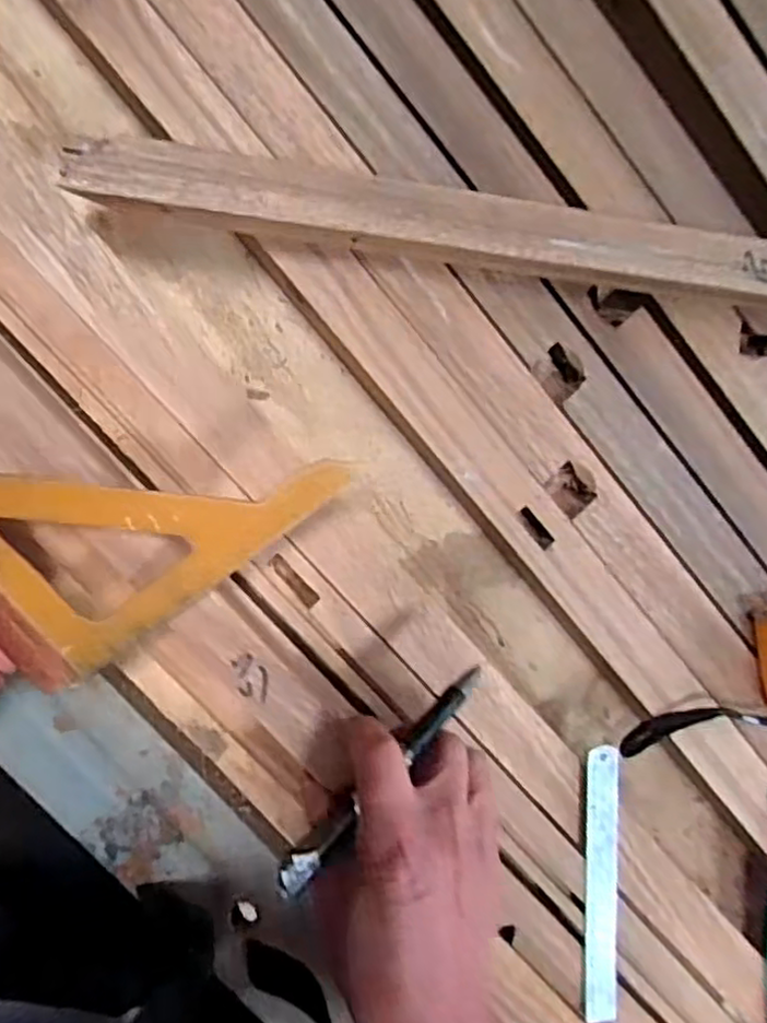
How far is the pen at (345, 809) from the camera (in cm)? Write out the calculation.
Opposite edges: (479, 670), (280, 891)
True size across the view ~ 14.4 cm
Apparent size = sqrt((479 - 280)**2 + (891 - 670)**2) = 297 px
Focal length ~ 720 px
Distance from the camera = focal length * true size / apparent size = 720 * 14.4 / 297 = 34.9 cm
